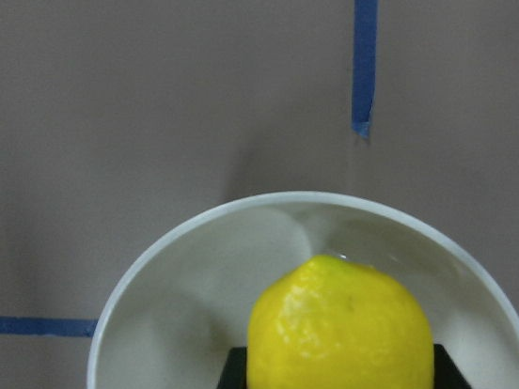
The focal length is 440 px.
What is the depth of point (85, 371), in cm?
23.1
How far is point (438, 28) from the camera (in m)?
0.19
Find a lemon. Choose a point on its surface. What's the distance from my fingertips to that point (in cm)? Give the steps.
Where the fingertips would meet: at (334, 367), depth ≈ 16.0 cm
Lemon: at (338, 346), depth ≈ 12.0 cm
Ahead = object depth - fingertip depth = 12.0 - 16.0 = -4.0 cm
Right of the fingertips ≈ -0.2 cm
Down from the fingertips ≈ -2.0 cm
Straight-line distance = sqrt(ahead^2 + right^2 + down^2) = sqrt((-4.0)^2 + (-0.2)^2 + (-2.0)^2) = 4.5 cm
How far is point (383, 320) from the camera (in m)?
0.12
